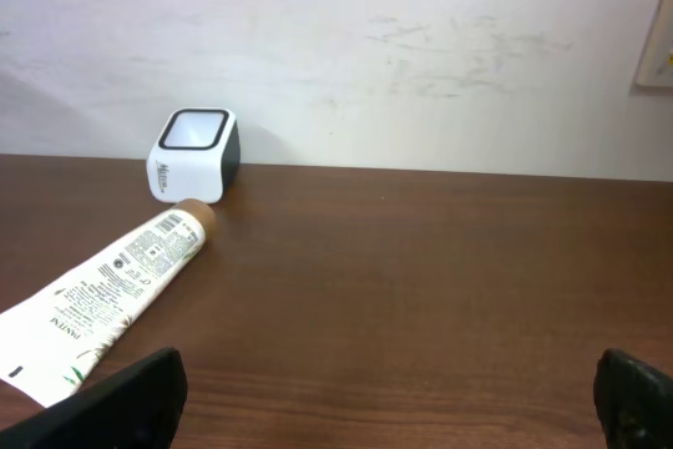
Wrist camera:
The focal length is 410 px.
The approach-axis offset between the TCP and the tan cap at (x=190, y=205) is 301 mm.
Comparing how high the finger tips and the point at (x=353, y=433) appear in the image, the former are higher.
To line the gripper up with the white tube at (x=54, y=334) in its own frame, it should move 225 mm to the left and 111 mm down.
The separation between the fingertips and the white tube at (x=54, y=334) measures 289 mm.
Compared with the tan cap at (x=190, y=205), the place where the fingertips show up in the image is lower.
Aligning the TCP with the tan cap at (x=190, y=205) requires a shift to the left.
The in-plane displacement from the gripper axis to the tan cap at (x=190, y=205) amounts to 196 mm to the left and 80 mm down.
